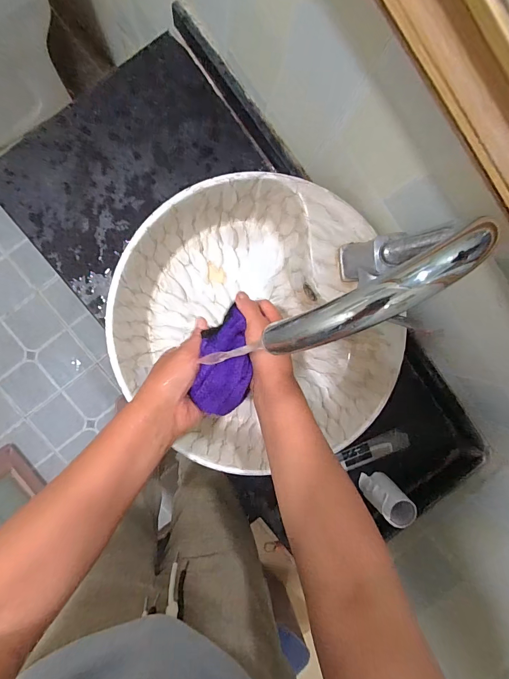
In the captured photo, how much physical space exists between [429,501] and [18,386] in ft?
4.01

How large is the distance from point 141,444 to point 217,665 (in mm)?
232

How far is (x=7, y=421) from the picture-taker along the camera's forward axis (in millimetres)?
1147

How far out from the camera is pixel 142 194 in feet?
1.87

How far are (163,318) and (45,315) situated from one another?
0.81m

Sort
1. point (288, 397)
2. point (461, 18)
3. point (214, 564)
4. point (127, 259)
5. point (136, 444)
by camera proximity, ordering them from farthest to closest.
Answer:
point (214, 564) → point (127, 259) → point (288, 397) → point (136, 444) → point (461, 18)

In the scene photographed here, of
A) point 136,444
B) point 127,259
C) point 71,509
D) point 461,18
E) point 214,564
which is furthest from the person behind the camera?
point 214,564

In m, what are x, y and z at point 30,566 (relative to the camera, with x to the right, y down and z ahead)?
(-0.163, 0.165, 0.249)

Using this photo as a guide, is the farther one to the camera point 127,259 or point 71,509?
point 127,259

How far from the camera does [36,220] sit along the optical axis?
55.6 cm

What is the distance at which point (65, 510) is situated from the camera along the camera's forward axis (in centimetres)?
27.1

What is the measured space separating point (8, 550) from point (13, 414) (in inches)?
43.31

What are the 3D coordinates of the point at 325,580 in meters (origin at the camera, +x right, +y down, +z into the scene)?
(0.059, 0.198, 0.287)

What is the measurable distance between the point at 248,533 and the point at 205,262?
1.622 feet

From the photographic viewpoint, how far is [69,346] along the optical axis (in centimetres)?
115.7

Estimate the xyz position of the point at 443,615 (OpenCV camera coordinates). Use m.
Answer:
(0.252, 0.367, 0.469)

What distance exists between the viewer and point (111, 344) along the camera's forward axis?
443 millimetres

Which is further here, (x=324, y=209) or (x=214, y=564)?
(x=214, y=564)

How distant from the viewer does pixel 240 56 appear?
1.620 feet

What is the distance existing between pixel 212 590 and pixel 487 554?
39.7cm

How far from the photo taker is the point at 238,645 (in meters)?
0.38

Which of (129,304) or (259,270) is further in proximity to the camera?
(259,270)

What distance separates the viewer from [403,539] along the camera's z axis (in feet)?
1.98
